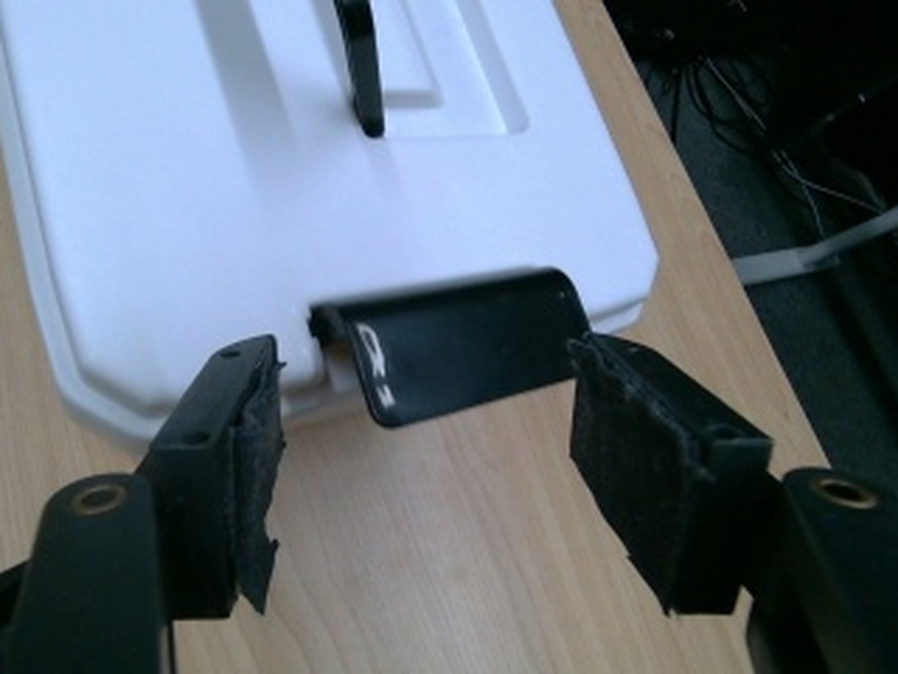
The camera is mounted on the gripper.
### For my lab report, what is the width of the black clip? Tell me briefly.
2.9 cm wide.

